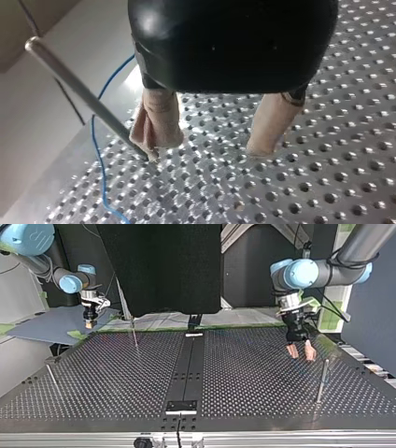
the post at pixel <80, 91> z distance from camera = 221 millimeters.
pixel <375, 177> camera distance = 217 millimeters.
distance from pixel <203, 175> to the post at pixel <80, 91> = 130 millimeters.
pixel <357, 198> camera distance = 213 millimeters.
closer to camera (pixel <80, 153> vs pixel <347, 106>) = Pixel <347, 106>.
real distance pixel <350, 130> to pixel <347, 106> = 27 millimeters.
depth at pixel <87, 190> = 303 millimeters.
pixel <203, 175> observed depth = 268 millimeters.
